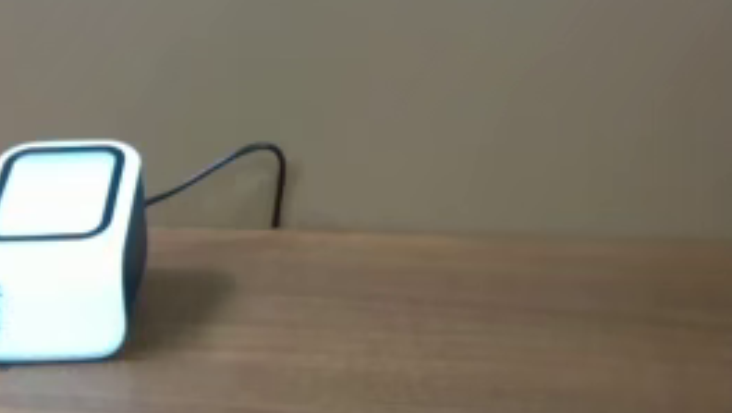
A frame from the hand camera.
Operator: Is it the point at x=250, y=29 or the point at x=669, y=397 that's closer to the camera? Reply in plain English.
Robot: Going with the point at x=669, y=397.
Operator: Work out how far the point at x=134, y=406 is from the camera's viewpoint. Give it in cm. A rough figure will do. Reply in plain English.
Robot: Roughly 44 cm from the viewpoint.
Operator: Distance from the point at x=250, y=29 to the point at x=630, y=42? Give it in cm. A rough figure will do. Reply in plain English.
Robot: ~24 cm
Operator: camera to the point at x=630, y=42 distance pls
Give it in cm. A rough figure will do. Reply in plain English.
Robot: It's about 57 cm away.
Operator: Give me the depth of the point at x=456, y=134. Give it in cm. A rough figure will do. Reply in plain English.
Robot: The camera is 61 cm from the point at x=456, y=134.
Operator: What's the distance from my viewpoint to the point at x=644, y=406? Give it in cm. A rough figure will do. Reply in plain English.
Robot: Around 44 cm.
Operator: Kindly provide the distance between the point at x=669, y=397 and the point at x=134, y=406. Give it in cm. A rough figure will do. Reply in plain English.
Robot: Best guess: 27 cm.
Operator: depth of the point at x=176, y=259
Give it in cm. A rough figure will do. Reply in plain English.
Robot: Depth: 60 cm.
